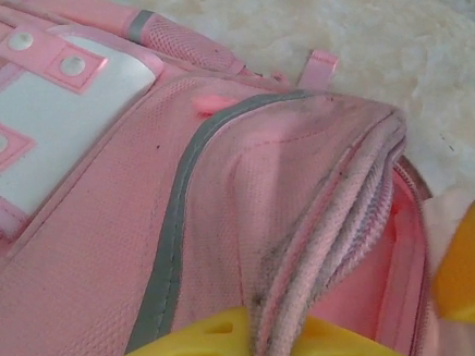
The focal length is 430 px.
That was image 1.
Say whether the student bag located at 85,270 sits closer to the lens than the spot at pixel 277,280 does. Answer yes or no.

no

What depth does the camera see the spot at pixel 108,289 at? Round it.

Roughly 19 centimeters from the viewpoint.

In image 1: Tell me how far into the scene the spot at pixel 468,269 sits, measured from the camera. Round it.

Its depth is about 13 centimeters.

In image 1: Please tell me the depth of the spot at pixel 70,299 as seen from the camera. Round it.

Maybe 19 centimeters.

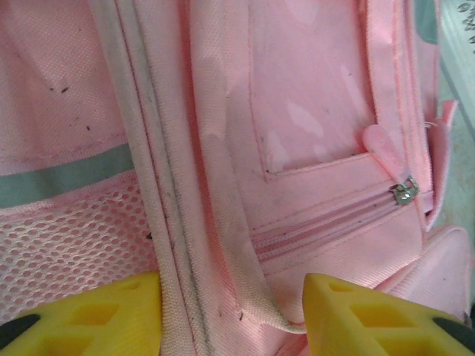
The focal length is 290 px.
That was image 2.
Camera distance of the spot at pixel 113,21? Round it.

Approximately 8 centimeters.

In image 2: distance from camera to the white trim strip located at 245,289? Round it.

Close to 10 centimeters.

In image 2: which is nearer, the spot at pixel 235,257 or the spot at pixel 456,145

The spot at pixel 235,257, by the look of it.

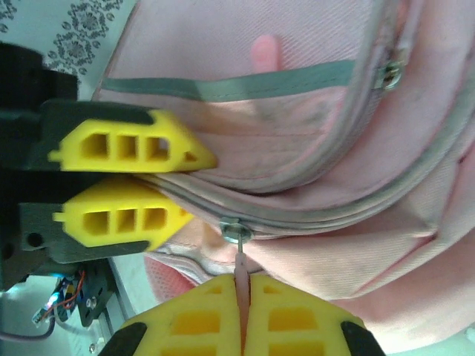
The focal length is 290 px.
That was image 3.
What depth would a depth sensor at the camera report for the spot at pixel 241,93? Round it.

The camera is 13 centimeters from the spot at pixel 241,93.

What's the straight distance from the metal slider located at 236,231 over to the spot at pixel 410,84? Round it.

Around 8 centimeters.

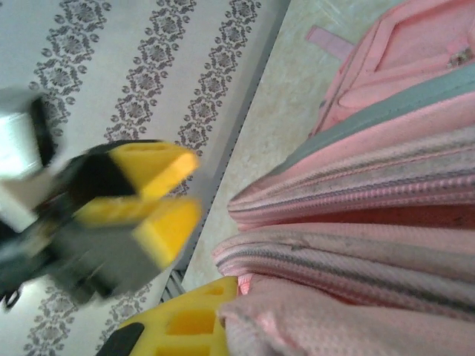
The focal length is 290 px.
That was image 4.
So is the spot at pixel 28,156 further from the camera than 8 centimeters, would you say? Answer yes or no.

yes

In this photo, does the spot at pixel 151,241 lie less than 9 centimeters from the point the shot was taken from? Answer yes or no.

no

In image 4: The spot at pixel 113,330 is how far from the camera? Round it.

Estimated at 63 centimeters.

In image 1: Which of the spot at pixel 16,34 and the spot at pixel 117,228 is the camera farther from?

Probably the spot at pixel 16,34.

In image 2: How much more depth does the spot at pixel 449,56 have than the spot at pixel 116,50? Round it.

Looks like 42 centimeters.

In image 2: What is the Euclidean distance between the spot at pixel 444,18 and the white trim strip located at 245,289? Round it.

They're about 57 centimeters apart.

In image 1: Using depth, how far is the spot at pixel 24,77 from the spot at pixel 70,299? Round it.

Around 12 centimeters.

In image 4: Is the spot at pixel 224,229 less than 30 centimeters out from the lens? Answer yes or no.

no

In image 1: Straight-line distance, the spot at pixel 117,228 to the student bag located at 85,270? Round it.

roughly 2 centimeters

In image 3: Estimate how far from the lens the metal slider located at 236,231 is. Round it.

Estimated at 11 centimeters.

